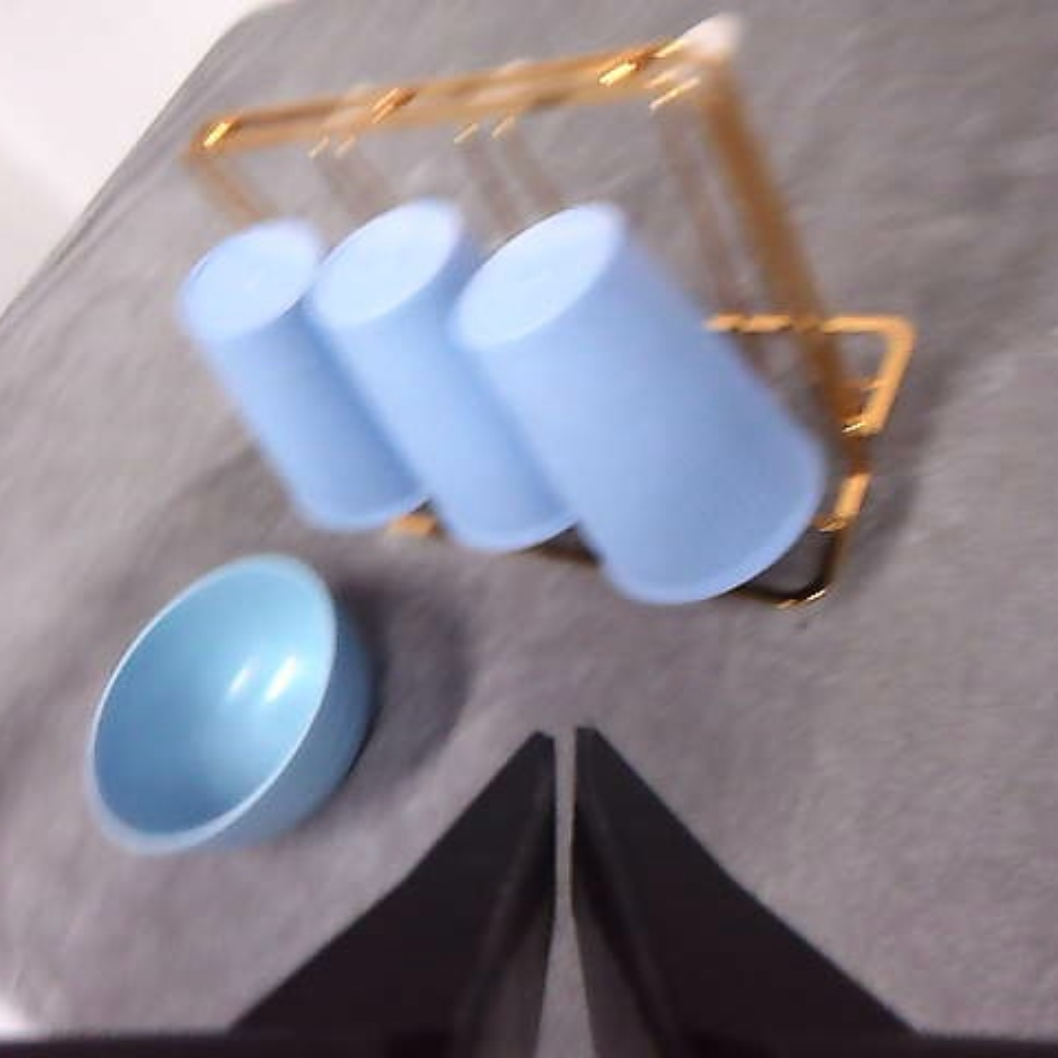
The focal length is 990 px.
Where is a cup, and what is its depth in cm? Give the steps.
Position in the image: (691, 479)
Opposite edges: (494, 254), (761, 567)
Size in the image = √((761 - 494)² + (567 - 254)²) = 411 px
Actual size ≈ 12.4 cm
Depth = focal length · actual size / size in the image = 990 · 12.4 / 411 = 29.9 cm
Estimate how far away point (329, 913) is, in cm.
37.6
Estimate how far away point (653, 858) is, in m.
0.089
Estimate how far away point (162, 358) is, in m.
0.679
